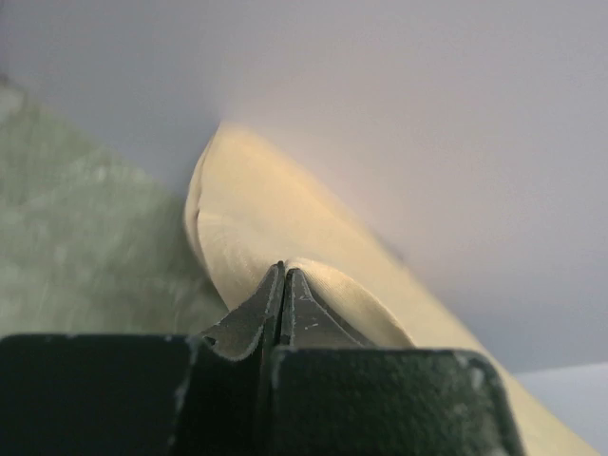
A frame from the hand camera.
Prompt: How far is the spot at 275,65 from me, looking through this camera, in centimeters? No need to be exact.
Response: 44

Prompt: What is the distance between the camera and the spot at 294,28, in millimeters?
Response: 399

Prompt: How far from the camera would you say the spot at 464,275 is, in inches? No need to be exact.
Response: 26

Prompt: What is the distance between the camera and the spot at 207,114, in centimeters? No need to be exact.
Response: 51

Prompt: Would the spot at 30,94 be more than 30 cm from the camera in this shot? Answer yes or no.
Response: yes

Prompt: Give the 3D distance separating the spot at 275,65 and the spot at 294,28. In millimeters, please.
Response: 50

